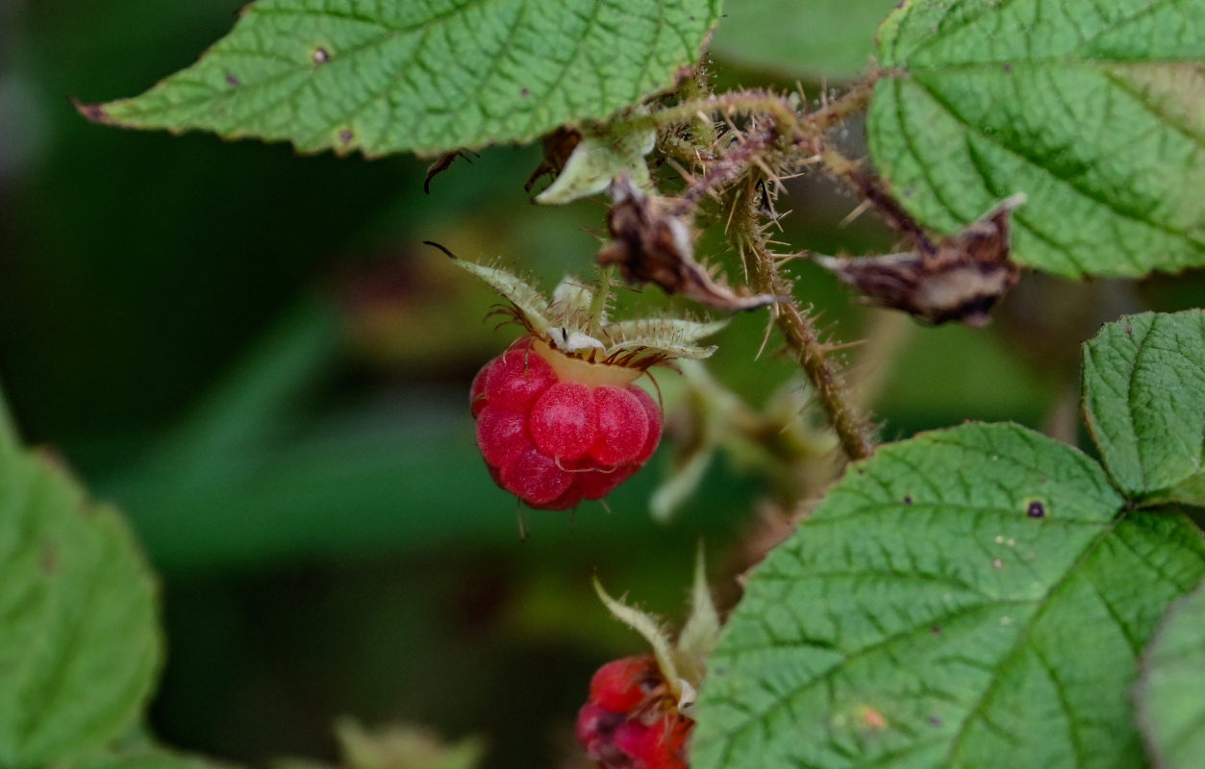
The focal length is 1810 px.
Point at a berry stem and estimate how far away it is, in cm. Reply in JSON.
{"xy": [798, 327], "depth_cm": 13.2}
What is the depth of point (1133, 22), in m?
0.12
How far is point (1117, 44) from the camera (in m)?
0.12
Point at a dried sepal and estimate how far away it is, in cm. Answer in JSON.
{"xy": [590, 323], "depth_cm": 13.3}
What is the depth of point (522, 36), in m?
0.12
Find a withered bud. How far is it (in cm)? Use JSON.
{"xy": [941, 273], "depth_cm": 11.5}
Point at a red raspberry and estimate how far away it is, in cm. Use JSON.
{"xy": [562, 426], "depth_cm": 13.1}
